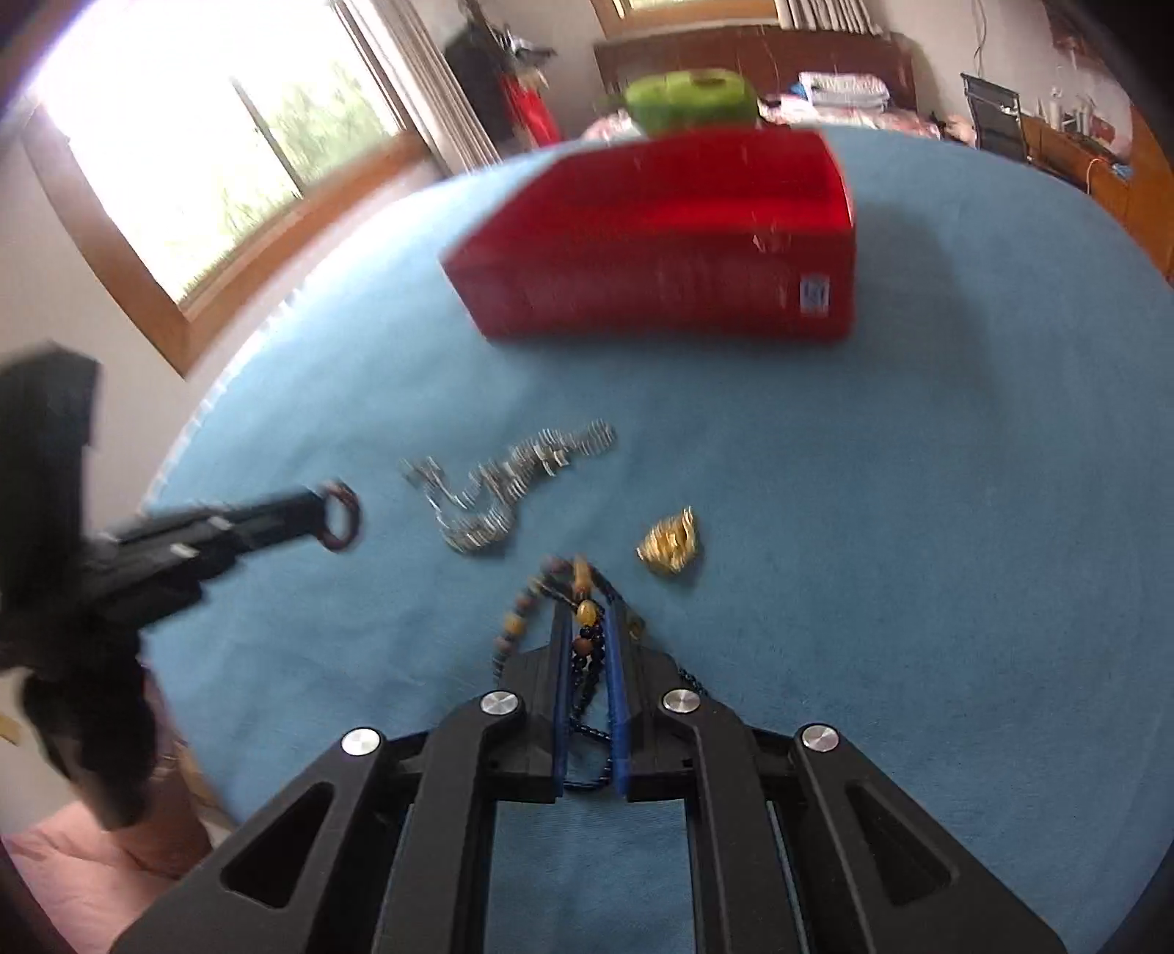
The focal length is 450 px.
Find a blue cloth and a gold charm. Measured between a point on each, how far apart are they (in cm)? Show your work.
Blue cloth: pixel (935, 505), depth ≈ 14.2 cm
Gold charm: pixel (670, 544), depth ≈ 17.1 cm
Gap in the image plane ≈ 11.0 cm
Depth gap = 17.1 - 14.2 = 2.9 cm
Total distance = √(gap in the image plane² + depth gap²) = √(11.0² + 2.9²) = 11.4 cm
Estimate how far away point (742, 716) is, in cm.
13.2
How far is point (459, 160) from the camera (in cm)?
156.7
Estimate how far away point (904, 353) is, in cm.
18.4
